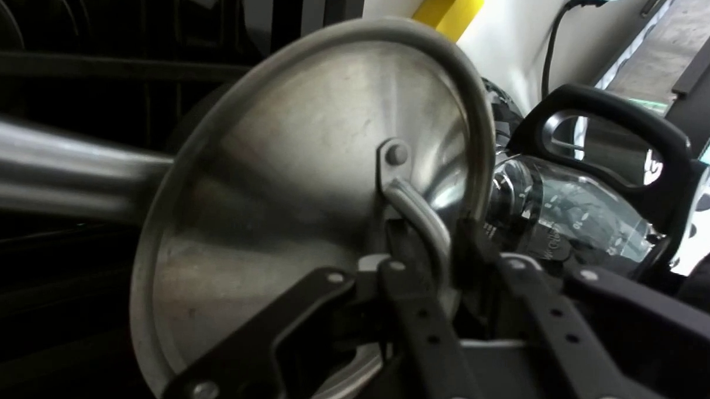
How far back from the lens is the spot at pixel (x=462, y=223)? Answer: 0.162 m or so.
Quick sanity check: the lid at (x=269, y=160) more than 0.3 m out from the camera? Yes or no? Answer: No.
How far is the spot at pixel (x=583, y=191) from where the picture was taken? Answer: 0.298 m.
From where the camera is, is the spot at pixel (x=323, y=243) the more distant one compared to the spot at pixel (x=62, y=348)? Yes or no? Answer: No.
